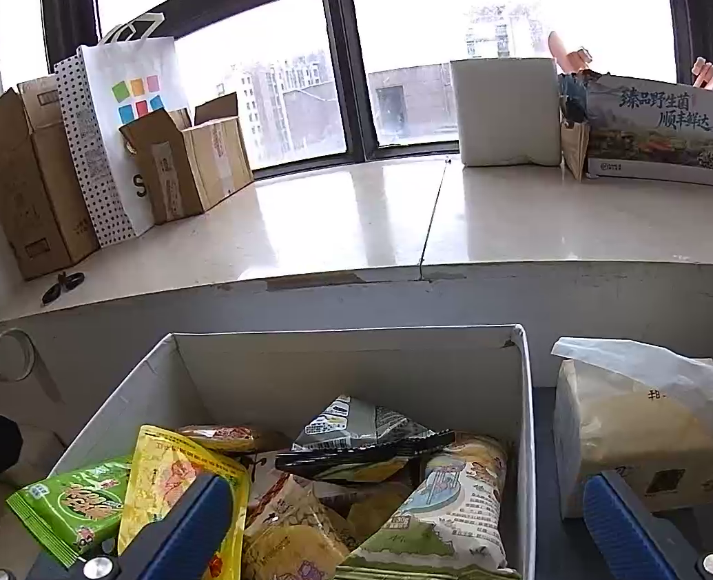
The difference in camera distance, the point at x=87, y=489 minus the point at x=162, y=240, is -0.426 meters.
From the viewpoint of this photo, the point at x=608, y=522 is 0.078 meters away.
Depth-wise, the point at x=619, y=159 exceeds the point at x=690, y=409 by 0.325 meters.
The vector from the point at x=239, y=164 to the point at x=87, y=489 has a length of 0.763 meters.
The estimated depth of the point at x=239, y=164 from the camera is 0.858 meters.
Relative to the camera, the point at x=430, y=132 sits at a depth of 0.841 meters.
